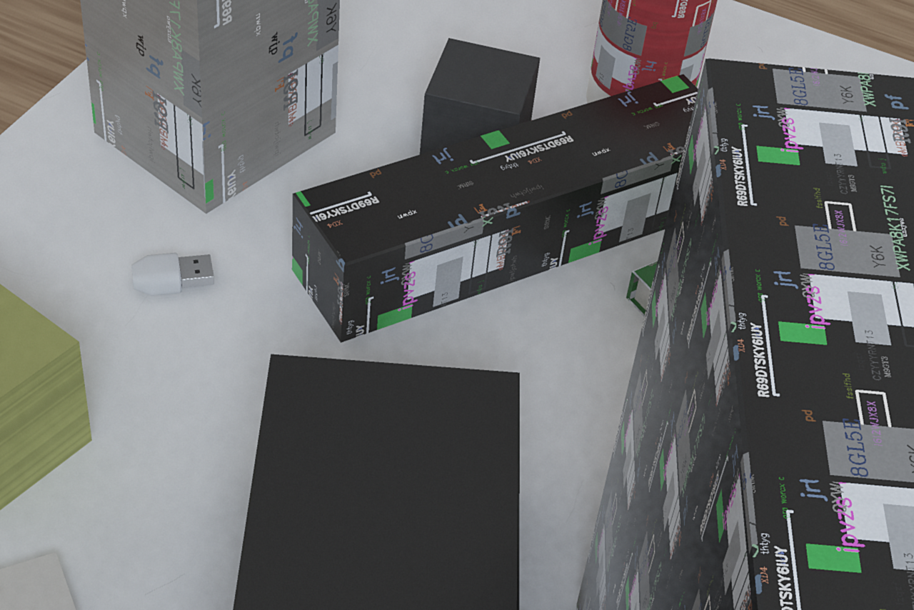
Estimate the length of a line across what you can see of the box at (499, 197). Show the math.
True size ≈ 5.6 cm
Opposite edges: (481, 136), (525, 278)
Size in pixels = √((525 − 481)² + (278 − 136)²) = 149 px
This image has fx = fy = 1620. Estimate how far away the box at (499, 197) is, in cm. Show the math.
Depth = focal length × true size / size in pixels = 1620 × 5.6 / 149 = 60.9 cm
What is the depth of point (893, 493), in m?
0.28
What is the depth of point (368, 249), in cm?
56.1
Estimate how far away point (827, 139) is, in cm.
34.1
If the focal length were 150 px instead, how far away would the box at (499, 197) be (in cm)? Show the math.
Depth = focal length × true size / size in pixels = 150 × 5.6 / 149 = 5.6 cm
